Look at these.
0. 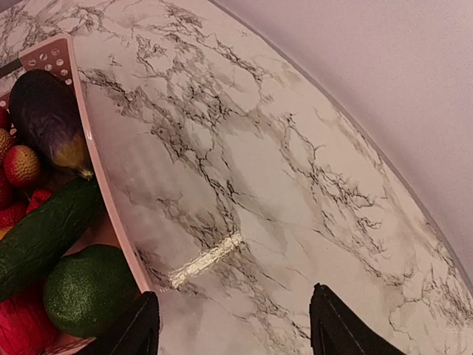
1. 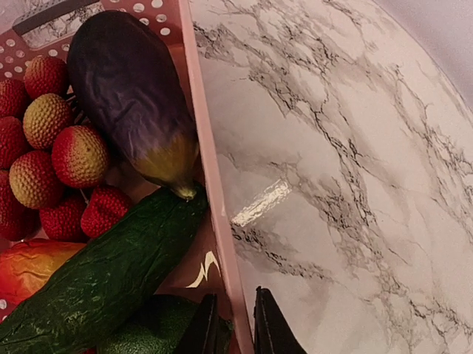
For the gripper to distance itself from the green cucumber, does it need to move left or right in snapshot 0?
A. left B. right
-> B
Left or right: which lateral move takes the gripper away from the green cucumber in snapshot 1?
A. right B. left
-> A
